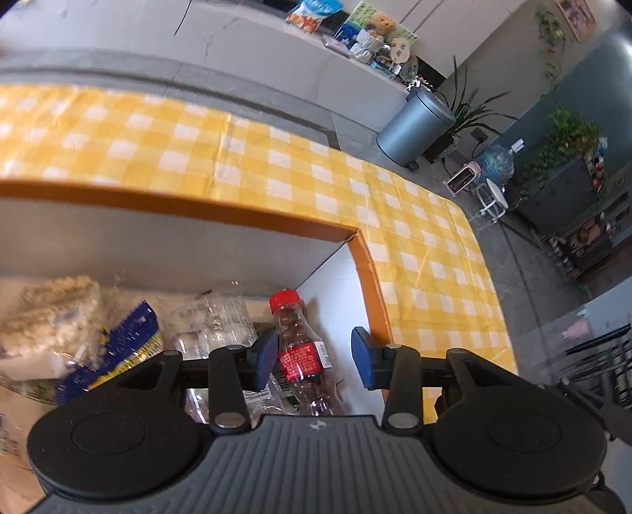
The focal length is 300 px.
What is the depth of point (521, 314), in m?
1.500
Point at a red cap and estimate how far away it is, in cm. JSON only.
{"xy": [286, 297], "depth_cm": 19.8}
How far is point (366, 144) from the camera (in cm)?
138.8
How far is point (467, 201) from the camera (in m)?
1.788
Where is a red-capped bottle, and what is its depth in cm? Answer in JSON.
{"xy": [303, 358], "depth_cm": 17.1}
